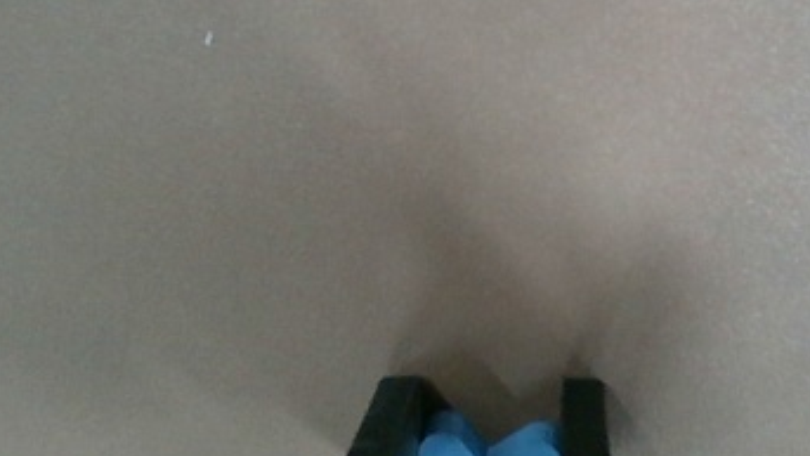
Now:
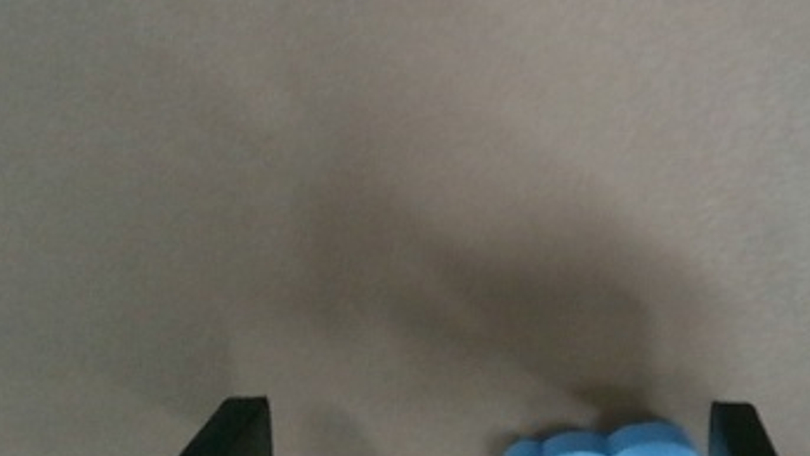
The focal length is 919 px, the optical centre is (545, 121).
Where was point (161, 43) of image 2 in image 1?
[467, 266]
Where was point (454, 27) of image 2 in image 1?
[773, 276]
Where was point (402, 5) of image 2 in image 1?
[722, 250]
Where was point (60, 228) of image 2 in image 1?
[342, 437]
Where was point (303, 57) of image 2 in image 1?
[612, 293]
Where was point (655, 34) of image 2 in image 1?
out of view
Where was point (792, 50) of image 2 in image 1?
out of view
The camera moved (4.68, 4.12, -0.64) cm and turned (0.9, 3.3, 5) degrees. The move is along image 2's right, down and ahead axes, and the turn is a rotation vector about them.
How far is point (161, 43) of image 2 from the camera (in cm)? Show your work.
Same point in image 1: (467, 266)
Lens distortion: small
With the camera's turn undone = (467, 266) rotated by (-0.9, -3.3, -5) degrees = (427, 290)
Shift in x = 427 - 161 = 266 px
Pixels from centre = 427 - 545 = -118 px
Depth = (focal length * move right - pixels from centre * move ahead) / shift = (919 * 4.68 - (-118) * (-0.64)) / 266 = (4300.92 - 75.52) / 266 = 4225.4 / 266 = 15.9 cm
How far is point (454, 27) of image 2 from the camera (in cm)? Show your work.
Same point in image 1: (773, 276)
Lens distortion: small
With the camera's turn undone = (773, 276) rotated by (-0.9, -3.3, -5) degrees = (731, 271)
Shift in x = 731 - 454 = 277 px
Pixels from centre = 731 - 545 = 186 px
Depth = (focal length * move right - pixels from centre * move ahead) / shift = (919 * 4.68 - 186 * (-0.64)) / 277 = (4300.92 - (-119.04)) / 277 = 4419.96 / 277 = 16.0 cm
